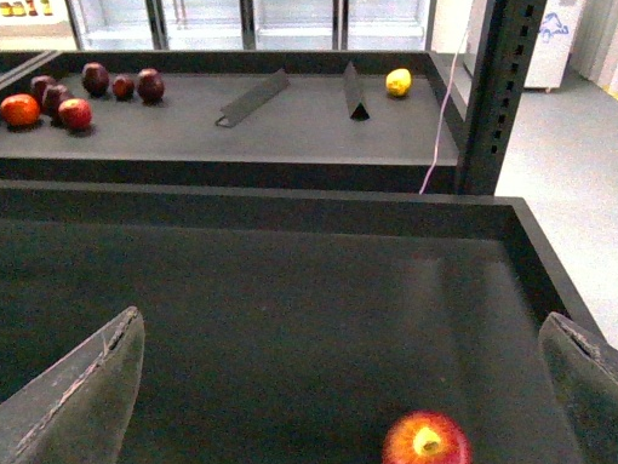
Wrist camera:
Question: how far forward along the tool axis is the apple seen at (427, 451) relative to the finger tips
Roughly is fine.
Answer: 7 inches

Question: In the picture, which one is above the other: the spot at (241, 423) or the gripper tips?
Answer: The gripper tips

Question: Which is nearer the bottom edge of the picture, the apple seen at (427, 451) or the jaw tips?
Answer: The apple seen at (427, 451)

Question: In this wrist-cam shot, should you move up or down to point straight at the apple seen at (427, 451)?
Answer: Down

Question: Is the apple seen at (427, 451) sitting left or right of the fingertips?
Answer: Right

